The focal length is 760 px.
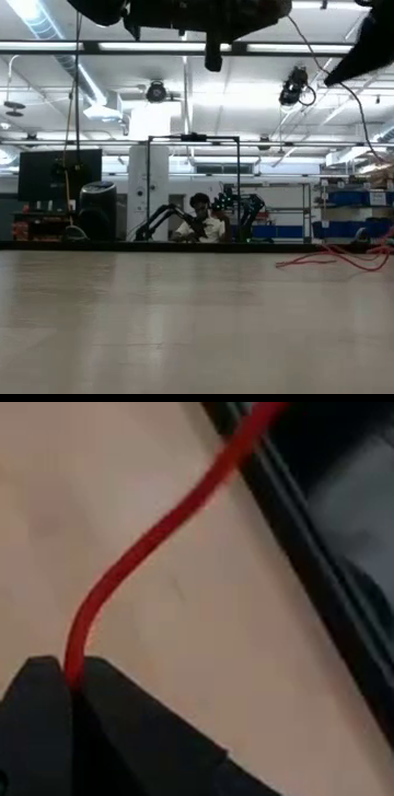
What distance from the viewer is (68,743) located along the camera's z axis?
0.077 metres

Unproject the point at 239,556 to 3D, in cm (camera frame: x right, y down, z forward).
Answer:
(2.3, -2.6, 48.0)

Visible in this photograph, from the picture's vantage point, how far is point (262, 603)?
469 millimetres

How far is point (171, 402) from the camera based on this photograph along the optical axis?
0.531 m

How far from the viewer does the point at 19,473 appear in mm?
426

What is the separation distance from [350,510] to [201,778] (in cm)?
193.5

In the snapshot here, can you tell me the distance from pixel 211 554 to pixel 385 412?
68.1cm

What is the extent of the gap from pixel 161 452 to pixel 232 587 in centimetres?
10.4

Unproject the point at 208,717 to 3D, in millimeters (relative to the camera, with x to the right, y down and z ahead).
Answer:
(4, 60, 404)

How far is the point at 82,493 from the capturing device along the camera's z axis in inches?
17.45

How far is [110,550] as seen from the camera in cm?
43.1

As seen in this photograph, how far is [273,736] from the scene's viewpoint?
418mm

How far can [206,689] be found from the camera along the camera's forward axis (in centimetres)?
41.2

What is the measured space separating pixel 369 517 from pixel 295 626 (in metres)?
1.561

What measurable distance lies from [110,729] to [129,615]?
33.3 cm

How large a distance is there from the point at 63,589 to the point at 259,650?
0.118 m

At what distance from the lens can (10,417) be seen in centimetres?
44.7

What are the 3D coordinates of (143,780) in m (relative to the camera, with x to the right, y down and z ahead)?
(-0.005, 0.017, 0.071)
